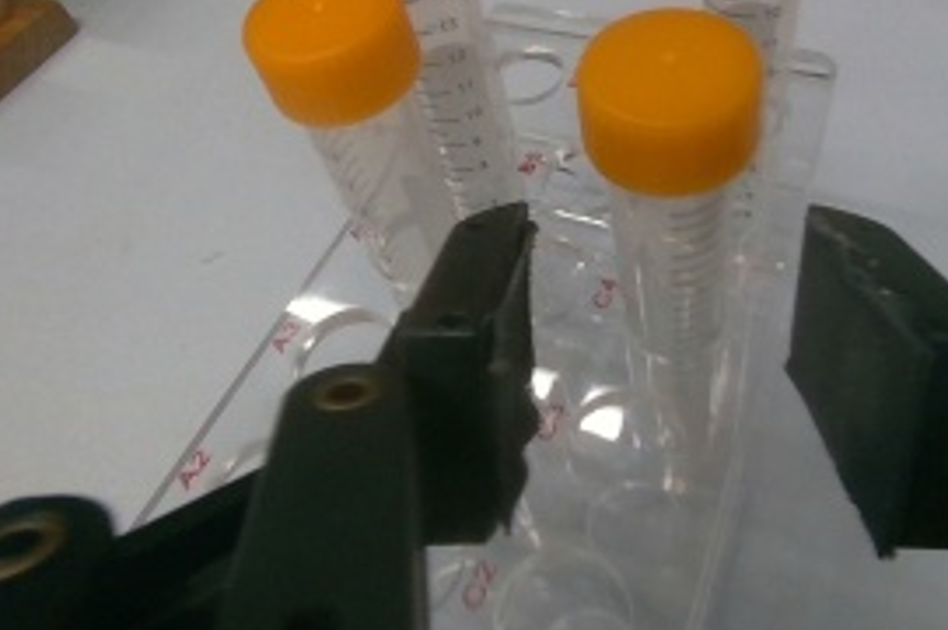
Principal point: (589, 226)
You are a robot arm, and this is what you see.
Prompt: Determine the 3D coordinates of the orange-capped tube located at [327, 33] in the camera frame, defined as x right, y down, z forward, and express them in m.
Response: [-0.032, -0.024, 0.093]

